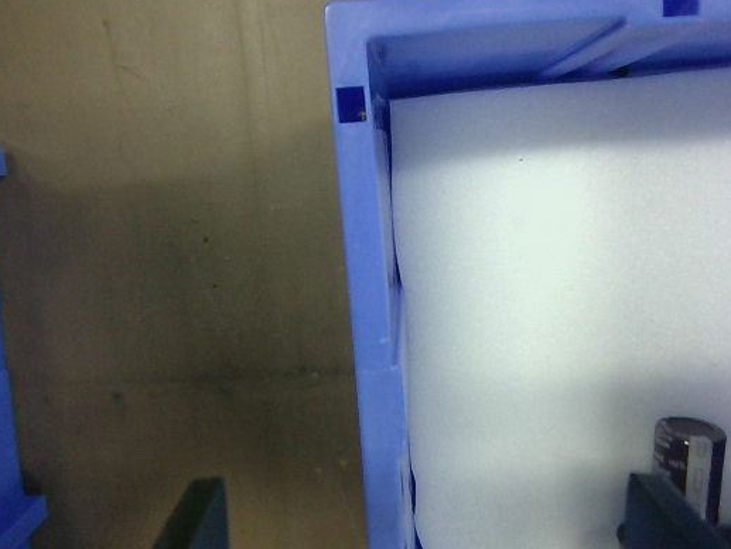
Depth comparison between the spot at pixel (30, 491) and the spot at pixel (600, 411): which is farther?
In terms of distance to the camera, between the spot at pixel (30, 491) and the spot at pixel (600, 411) the larger belongs to the spot at pixel (30, 491).
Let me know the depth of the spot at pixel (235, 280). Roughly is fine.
The distance from the camera to the spot at pixel (235, 280) is 34 centimeters.
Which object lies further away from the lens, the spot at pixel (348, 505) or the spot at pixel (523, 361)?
Of the spot at pixel (348, 505) and the spot at pixel (523, 361), the camera is farther from the spot at pixel (348, 505).
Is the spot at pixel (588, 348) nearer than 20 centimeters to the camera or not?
No
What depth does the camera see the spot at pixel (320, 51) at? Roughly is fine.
The z-distance from the camera to the spot at pixel (320, 51) is 32 centimeters.
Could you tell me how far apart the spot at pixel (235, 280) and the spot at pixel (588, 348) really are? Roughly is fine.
As the crow flies, the spot at pixel (235, 280) to the spot at pixel (588, 348) is 18 centimeters.
